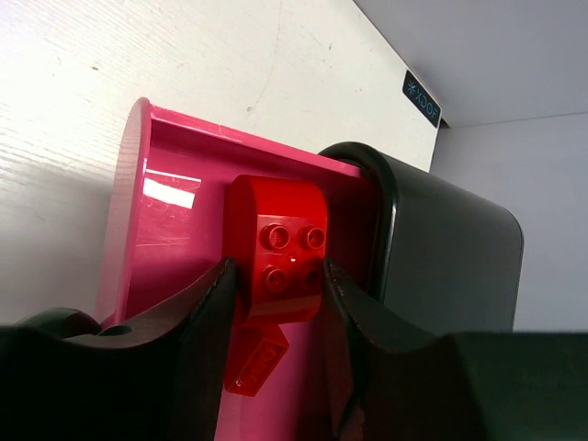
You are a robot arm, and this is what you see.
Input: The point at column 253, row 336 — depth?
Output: 148 millimetres
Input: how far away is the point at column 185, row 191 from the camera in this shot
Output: 147 millimetres
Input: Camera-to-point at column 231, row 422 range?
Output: 178 millimetres
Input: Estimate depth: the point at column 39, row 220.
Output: 220 millimetres
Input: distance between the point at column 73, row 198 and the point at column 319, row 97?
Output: 249 millimetres
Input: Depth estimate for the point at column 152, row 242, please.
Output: 141 millimetres
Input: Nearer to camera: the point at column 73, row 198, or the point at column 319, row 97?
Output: the point at column 73, row 198
